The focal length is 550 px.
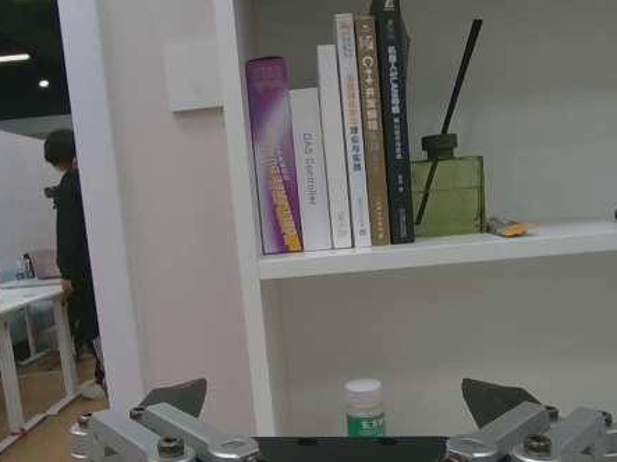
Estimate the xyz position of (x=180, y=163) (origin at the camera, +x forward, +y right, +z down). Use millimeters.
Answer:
(771, -179, -93)

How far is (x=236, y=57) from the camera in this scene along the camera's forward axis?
0.52 metres

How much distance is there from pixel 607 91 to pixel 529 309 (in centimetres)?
31.6

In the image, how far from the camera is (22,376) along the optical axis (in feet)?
13.30

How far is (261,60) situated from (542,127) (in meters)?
0.41

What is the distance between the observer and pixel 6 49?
5.64m

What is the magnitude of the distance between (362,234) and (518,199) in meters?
0.30

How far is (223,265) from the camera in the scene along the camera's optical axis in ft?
2.55

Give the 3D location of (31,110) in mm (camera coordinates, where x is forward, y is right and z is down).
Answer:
(5807, -2914, -1263)

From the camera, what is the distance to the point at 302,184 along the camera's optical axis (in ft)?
1.91

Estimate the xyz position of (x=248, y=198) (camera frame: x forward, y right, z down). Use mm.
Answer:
(523, -57, -30)

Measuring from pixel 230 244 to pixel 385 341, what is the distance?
26.0cm

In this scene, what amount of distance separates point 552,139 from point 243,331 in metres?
0.51

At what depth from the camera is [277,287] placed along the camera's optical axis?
2.495 ft

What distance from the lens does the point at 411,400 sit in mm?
779

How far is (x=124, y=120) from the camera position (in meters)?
0.77

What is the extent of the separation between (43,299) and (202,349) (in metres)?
2.77

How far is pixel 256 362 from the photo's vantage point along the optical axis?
0.53 metres
